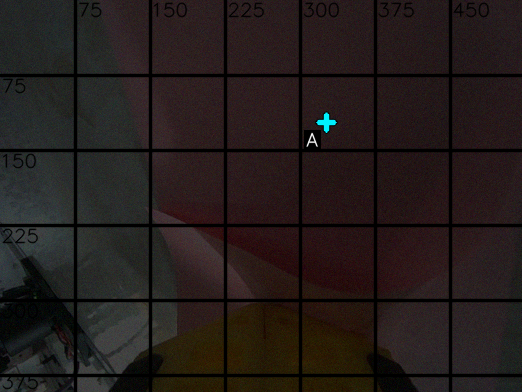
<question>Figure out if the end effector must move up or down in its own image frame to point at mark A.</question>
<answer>up</answer>
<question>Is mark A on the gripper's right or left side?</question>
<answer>right</answer>
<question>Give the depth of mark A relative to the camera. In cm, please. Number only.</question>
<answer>5.8</answer>
